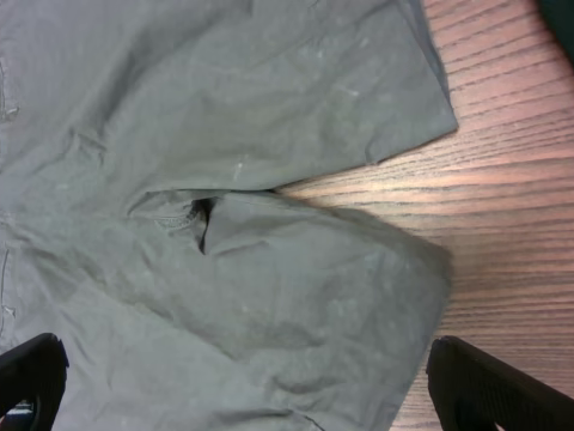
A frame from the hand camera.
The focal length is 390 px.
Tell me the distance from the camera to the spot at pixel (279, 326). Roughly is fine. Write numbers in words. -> Three hundred five millimetres
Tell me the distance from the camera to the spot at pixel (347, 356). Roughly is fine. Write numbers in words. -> Two hundred eighty-seven millimetres
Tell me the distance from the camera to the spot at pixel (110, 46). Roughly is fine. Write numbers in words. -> Three hundred fifty-two millimetres
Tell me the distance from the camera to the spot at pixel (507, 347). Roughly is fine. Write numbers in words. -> Two hundred fifty-five millimetres
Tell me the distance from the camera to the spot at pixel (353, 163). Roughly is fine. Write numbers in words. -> Two hundred eighty-two millimetres
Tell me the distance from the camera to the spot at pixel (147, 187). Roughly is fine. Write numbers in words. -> Three hundred forty-two millimetres
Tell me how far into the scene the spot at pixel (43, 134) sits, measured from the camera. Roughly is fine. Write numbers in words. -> Three hundred eighty-five millimetres
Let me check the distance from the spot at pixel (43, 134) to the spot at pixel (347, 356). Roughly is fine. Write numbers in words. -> Three hundred sixty-nine millimetres
